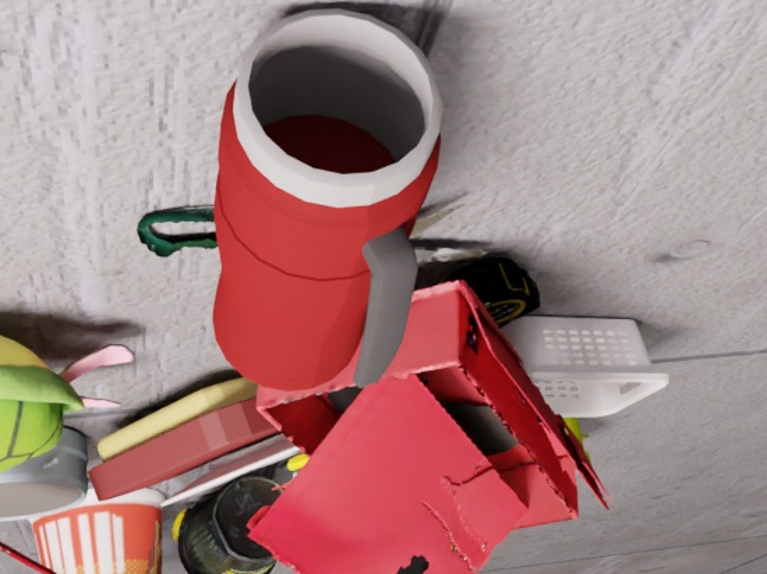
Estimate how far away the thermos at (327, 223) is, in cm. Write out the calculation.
Opposite edges: (339, 10), (312, 389)
True size across the line of sight ≈ 16.5 cm
Apparent size = √((339 - 312)² + (389 - 10)²) = 380 px
Focal length ≈ 1280 px
Depth = focal length × true size / apparent size = 1280 × 16.5 / 380 = 55.6 cm
